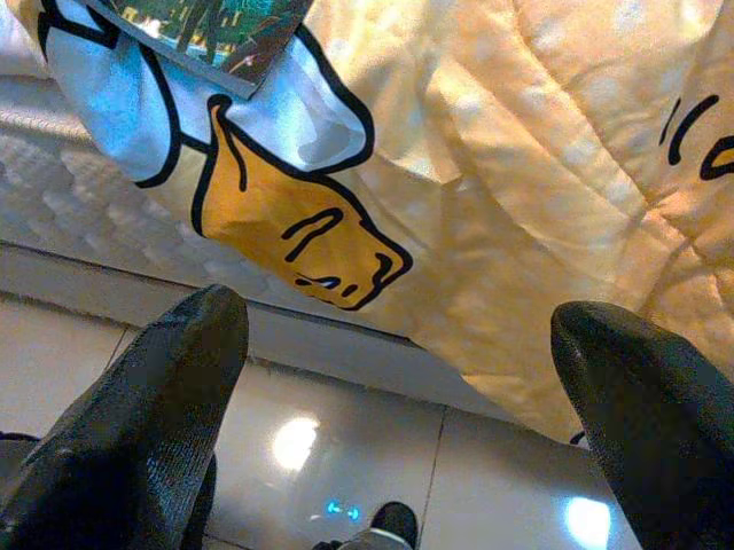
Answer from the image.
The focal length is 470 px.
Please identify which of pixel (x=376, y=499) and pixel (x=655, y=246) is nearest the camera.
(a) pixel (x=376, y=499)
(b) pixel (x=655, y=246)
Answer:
(b)
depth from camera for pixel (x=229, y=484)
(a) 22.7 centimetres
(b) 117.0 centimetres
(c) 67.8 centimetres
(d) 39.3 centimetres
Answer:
(c)
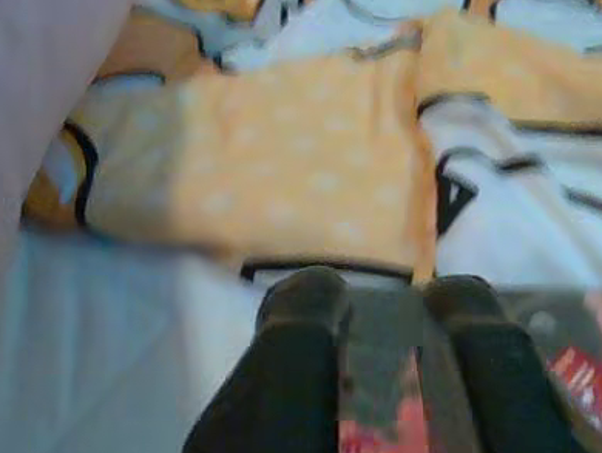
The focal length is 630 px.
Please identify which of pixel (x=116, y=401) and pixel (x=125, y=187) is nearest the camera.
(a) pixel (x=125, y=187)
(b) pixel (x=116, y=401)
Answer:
(b)
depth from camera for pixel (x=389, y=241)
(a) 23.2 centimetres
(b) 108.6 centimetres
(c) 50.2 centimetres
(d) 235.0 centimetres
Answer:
(a)
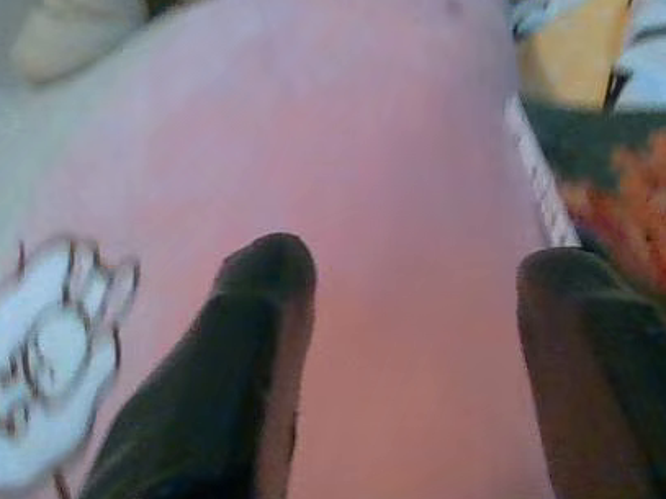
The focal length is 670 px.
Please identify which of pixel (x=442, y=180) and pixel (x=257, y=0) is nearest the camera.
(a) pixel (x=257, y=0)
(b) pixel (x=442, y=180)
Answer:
(b)
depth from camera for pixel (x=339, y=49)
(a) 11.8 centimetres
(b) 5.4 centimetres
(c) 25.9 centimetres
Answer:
(c)
